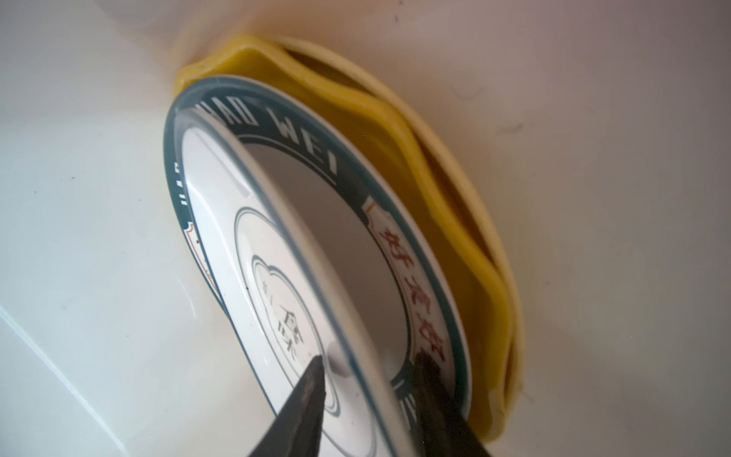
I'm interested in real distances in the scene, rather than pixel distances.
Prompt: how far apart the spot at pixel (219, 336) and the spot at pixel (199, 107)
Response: 5.9 inches

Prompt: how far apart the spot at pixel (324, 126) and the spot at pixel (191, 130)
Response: 2.6 inches

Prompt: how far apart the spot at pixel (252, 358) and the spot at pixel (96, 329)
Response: 3.3 inches

